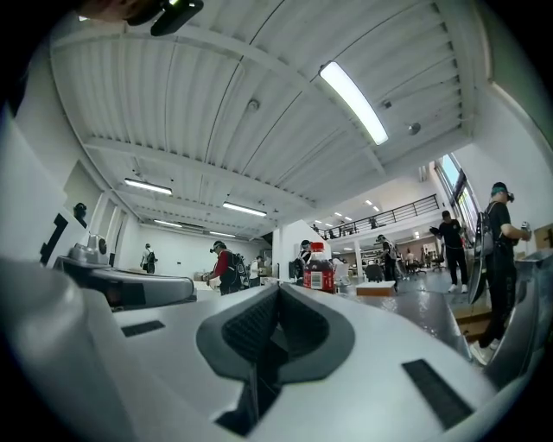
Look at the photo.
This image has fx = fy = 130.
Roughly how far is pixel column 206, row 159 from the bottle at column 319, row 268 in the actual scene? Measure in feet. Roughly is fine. 8 feet
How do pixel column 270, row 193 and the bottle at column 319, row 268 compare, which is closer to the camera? the bottle at column 319, row 268
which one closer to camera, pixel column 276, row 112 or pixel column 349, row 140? pixel column 276, row 112
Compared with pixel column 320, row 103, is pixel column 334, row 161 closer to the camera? no
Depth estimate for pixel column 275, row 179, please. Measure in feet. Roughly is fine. 8 feet
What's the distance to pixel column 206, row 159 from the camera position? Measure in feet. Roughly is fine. 6 feet
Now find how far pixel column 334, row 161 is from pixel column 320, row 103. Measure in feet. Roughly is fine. 4 feet
